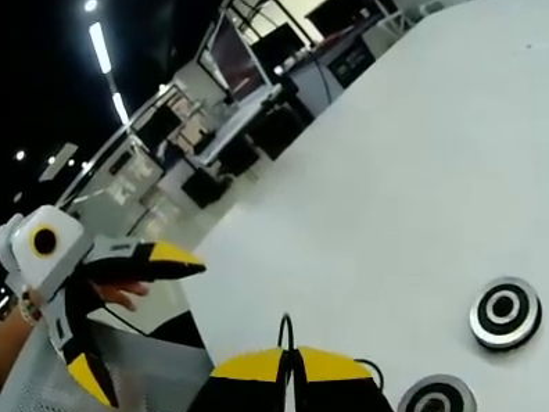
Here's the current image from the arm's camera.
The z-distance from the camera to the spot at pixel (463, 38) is 0.445 m.
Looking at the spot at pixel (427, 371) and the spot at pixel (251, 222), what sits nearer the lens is the spot at pixel (427, 371).
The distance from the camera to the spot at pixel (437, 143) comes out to 0.283 m.
